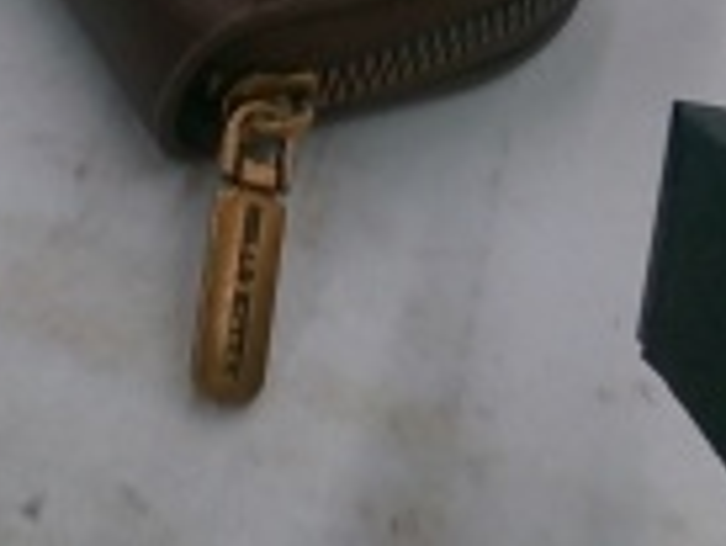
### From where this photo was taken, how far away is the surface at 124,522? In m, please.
Looks like 0.122 m.

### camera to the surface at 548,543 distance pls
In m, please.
0.131 m from the camera.

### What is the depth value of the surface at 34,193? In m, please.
The camera is 0.138 m from the surface at 34,193.

